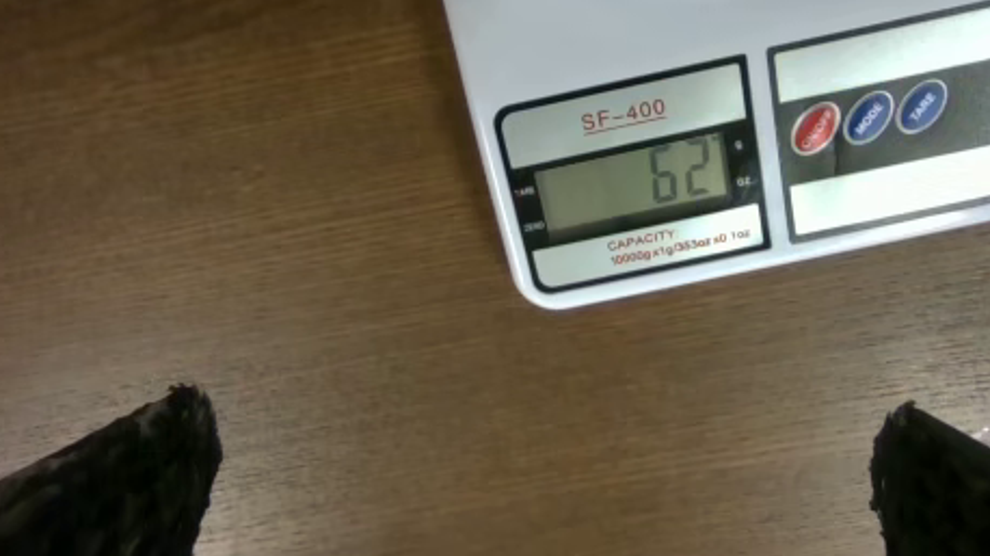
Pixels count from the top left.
Compared with the jaws, is the scale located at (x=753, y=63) on the left or the right?
right
Relative to the claw's center line in the wrist camera, how far up or down is the scale? Report lengths in mm.
21 up
I want to know how far the scale is from the camera. Report lengths in mm.
184
